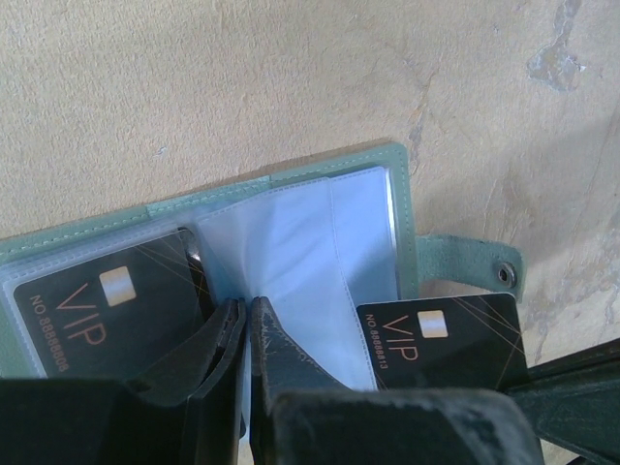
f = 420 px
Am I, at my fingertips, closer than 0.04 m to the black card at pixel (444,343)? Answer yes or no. no
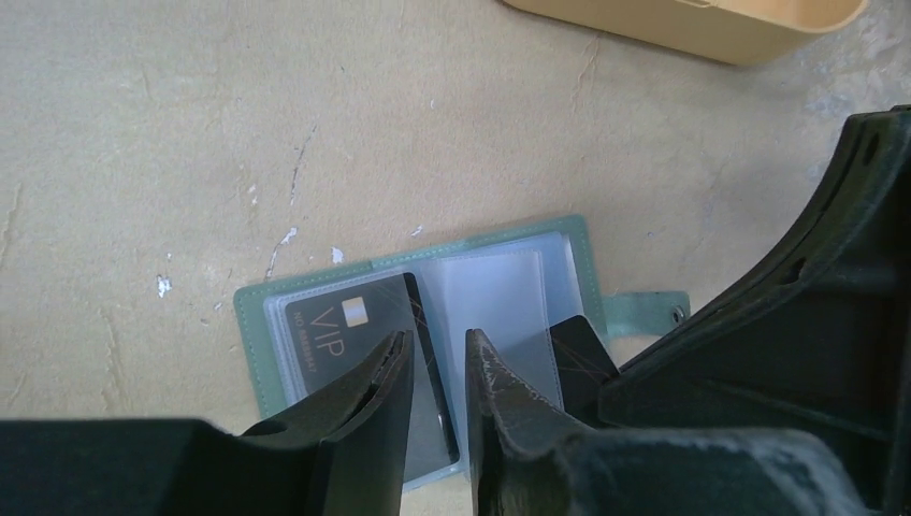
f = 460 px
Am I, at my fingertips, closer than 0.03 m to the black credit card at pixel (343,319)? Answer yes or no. no
